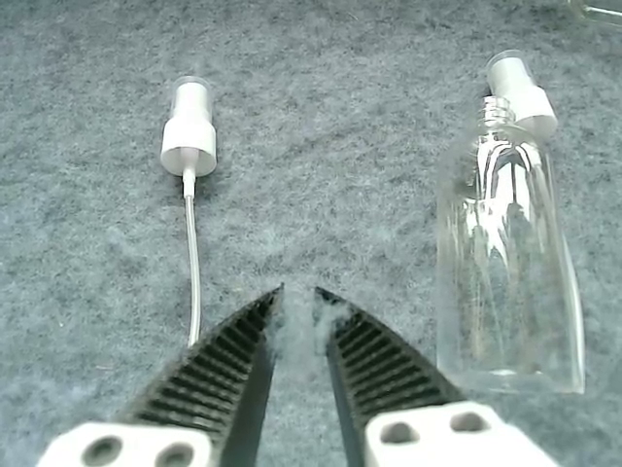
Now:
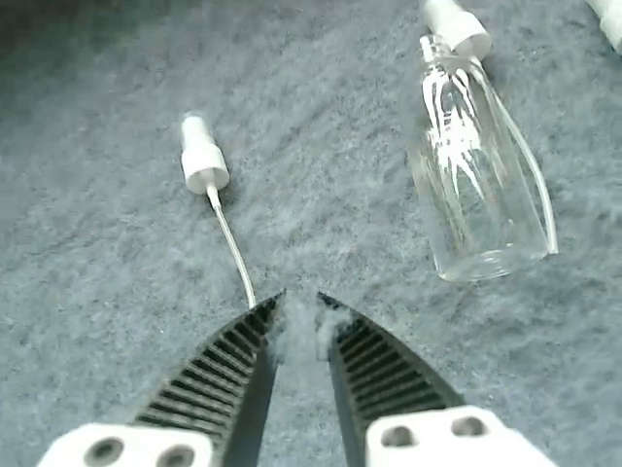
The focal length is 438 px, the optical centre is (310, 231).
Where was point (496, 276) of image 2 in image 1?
[493, 391]
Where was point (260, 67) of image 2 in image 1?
[291, 60]
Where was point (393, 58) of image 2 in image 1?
[440, 106]
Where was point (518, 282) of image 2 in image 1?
[516, 406]
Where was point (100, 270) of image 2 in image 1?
[8, 221]
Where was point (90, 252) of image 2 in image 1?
[4, 194]
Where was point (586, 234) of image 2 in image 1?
[603, 375]
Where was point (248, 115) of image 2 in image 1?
[260, 105]
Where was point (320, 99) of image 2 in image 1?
[349, 119]
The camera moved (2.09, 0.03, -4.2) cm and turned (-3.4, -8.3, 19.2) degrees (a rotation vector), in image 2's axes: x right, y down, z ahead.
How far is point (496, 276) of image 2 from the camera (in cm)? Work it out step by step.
Match in image 1: (493, 391)
Lens distortion: small
Corrected for the turn = (493, 391) rotated by (3.4, 8.3, -19.2) degrees = (611, 291)
Shift in x = 611 - 496 = 115 px
Pixels from centre = 611 - 310 = 301 px
Depth = (focal length * move right - pixels from centre * move ahead) / shift = (438 * 2.09 - 301 * (-4.2)) / 115 = (915.42 - (-1264.2)) / 115 = 2179.62 / 115 = 19.0 cm
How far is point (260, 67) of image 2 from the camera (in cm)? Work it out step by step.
Match in image 1: (291, 60)
Lens distortion: small
Corrected for the turn = (291, 60) rotated by (3.4, 8.3, -19.2) degrees = (293, 36)
Shift in x = 293 - 260 = 33 px
Pixels from centre = 293 - 310 = -17 px
Depth = (focal length * move right - pixels from centre * move ahead) / shift = (438 * 2.09 - (-17) * (-4.2)) / 33 = (915.42 - 71.4) / 33 = 844.02 / 33 = 25.6 cm
